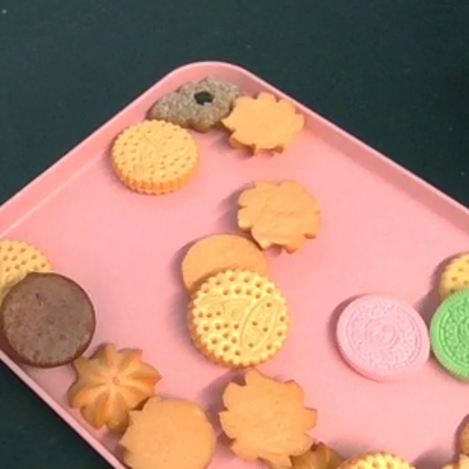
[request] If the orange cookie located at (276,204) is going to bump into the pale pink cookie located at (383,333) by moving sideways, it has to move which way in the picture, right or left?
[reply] right
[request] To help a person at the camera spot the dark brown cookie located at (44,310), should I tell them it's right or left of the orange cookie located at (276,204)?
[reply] left
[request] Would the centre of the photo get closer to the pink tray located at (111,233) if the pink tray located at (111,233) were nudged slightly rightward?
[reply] yes
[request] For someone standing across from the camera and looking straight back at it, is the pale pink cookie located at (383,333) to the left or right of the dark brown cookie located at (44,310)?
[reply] left
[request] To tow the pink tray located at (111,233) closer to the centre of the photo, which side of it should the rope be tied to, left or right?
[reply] right
